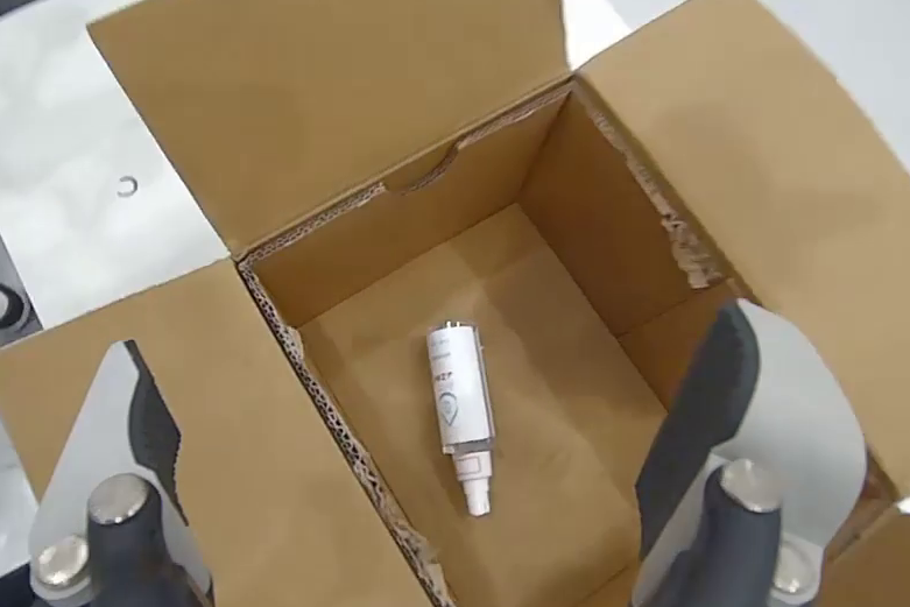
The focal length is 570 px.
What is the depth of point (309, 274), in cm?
36.5
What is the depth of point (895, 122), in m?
1.38
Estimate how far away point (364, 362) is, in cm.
44.4
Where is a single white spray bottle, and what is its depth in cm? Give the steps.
Pixel: (458, 399)
Edge pixels: (451, 320), (479, 516)
Size in pixels = sqrt((479 - 451)**2 + (516 - 320)**2) = 198 px
Real size ~ 13.6 cm
Distance = focal length * real size / size in pixels = 570 * 13.6 / 198 = 39.2 cm
